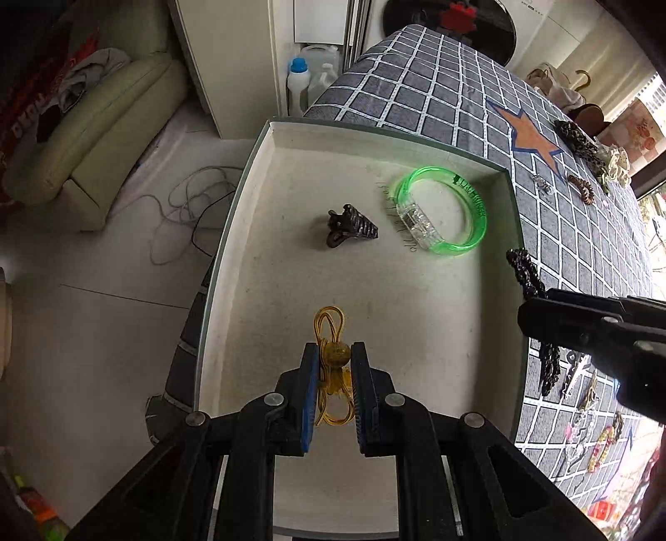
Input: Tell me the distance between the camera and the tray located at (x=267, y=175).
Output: Somewhere near 196 mm.
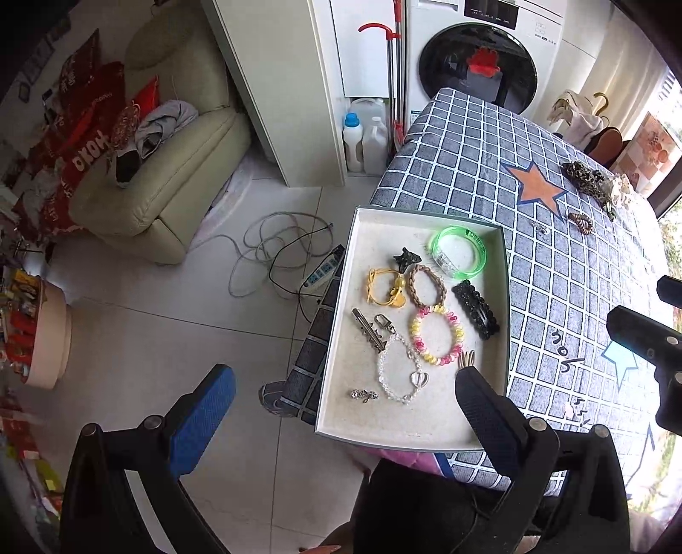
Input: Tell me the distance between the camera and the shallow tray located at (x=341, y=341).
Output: Somewhere near 326 mm.
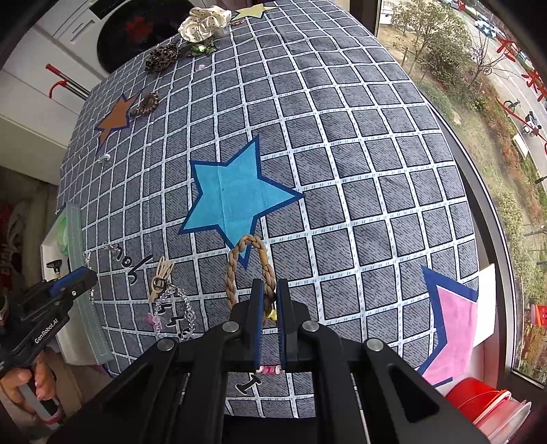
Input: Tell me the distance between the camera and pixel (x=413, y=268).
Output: Somewhere near 170 mm.
